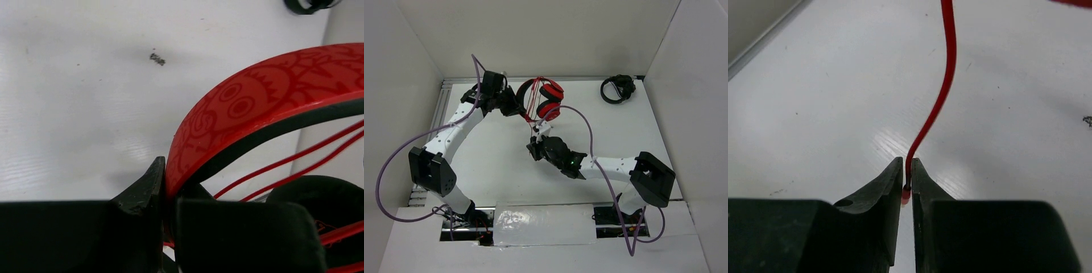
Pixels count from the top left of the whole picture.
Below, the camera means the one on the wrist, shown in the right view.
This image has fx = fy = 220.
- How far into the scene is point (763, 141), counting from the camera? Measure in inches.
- I'd estimate 14.0 in.
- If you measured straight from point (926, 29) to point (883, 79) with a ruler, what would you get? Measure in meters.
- The distance is about 0.114 m.
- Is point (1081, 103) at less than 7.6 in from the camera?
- no
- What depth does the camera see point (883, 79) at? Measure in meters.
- 0.351 m from the camera.
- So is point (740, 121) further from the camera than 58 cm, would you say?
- no
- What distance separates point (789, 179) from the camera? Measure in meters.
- Estimated at 0.320 m.
